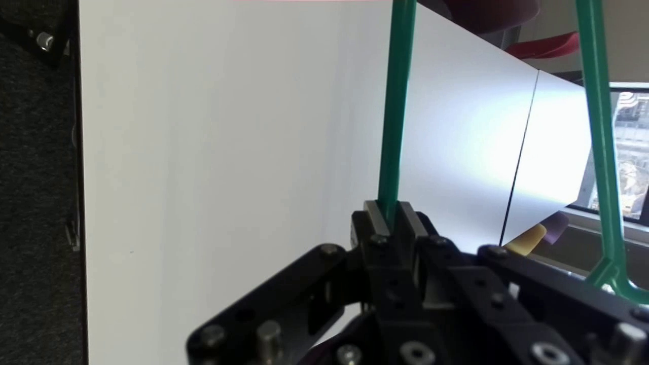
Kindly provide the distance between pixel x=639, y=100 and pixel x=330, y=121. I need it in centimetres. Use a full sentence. The actual distance between pixel x=639, y=100 and pixel x=330, y=121 is close to 321 cm.
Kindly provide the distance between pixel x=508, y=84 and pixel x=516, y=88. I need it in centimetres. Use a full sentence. The actual distance between pixel x=508, y=84 and pixel x=516, y=88 is close to 8 cm.
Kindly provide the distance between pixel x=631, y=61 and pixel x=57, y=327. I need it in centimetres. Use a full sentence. The actual distance between pixel x=631, y=61 and pixel x=57, y=327 is close to 371 cm.
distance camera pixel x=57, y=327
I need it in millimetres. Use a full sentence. Along the camera's viewing axis, pixel x=57, y=327 is 1068 mm out.
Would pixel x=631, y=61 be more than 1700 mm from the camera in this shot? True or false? true
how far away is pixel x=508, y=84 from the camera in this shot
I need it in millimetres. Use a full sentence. Pixel x=508, y=84 appears at a camera distance of 1157 mm.
